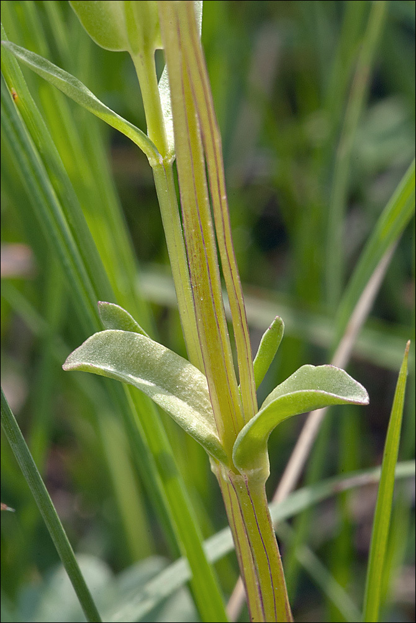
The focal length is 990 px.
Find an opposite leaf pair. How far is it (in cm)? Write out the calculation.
Position in the image: (192, 387)
Edge pixels: (73, 352), (367, 402)
Size in the image = √((367 - 73)² + (402 - 352)²) = 298 px
True size ≈ 3.6 cm
Distance = focal length · true size / size in the image = 990 · 3.6 / 298 = 12.0 cm
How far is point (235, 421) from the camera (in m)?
0.122
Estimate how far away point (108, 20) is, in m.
0.114
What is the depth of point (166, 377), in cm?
12.3
